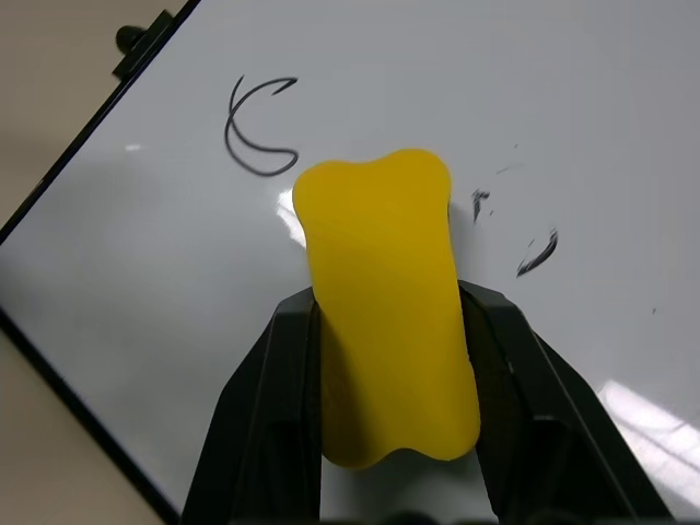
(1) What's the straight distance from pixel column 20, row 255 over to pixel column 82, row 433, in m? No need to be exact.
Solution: approximately 0.07 m
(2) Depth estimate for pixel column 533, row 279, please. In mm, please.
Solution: approximately 108 mm
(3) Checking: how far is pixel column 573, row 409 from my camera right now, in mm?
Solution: approximately 62 mm
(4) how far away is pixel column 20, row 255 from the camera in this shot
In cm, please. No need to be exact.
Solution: approximately 15 cm
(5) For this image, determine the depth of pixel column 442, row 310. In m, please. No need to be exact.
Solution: approximately 0.09 m
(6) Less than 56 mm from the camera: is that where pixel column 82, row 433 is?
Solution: no
